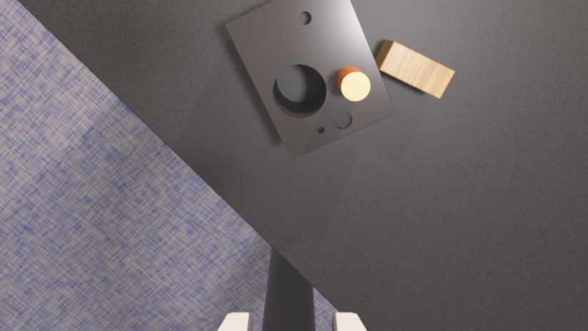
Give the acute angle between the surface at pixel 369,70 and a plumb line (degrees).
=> 90
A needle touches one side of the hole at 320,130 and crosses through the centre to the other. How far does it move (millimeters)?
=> 6
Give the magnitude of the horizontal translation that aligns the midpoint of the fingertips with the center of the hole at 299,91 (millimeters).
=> 29
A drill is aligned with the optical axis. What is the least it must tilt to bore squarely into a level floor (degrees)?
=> 18
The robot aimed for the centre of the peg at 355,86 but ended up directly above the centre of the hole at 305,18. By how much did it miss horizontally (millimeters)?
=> 61
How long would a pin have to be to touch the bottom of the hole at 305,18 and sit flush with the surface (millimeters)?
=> 17
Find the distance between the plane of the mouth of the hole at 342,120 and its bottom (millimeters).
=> 6
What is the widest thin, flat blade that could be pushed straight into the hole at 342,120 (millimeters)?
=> 16
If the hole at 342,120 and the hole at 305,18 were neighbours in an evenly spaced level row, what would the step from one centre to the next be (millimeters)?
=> 88
